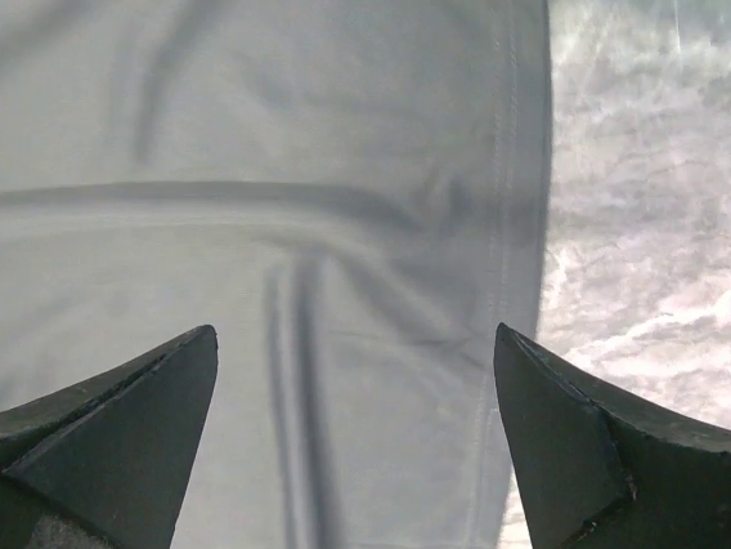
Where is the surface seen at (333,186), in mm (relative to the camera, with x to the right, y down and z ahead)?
(-14, -39, 224)

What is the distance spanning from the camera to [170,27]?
0.674 ft

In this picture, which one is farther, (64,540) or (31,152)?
(31,152)

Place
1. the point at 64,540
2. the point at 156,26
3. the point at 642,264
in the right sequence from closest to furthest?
the point at 64,540 < the point at 156,26 < the point at 642,264

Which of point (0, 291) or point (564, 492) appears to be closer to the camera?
point (564, 492)

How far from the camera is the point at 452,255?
0.761 ft

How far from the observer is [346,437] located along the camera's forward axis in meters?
0.267

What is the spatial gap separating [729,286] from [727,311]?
0.49 inches

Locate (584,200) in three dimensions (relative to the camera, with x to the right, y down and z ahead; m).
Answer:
(0.097, -0.033, 0.221)

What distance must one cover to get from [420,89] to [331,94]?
37mm

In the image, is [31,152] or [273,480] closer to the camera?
[31,152]

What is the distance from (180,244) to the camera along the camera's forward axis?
235mm

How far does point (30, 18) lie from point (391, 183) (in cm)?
16.3

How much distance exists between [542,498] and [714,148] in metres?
0.185

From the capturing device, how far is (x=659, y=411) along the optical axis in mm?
85

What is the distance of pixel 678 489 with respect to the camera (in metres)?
0.058

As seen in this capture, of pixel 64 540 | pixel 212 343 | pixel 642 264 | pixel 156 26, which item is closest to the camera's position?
pixel 64 540

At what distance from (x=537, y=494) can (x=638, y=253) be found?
16.0 cm

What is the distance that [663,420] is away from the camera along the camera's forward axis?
0.079 meters

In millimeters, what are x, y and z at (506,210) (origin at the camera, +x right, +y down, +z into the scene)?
(63, -28, 224)

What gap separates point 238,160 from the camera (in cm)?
22.2

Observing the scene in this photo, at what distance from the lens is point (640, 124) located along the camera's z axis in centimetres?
21.0

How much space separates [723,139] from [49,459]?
0.255 metres
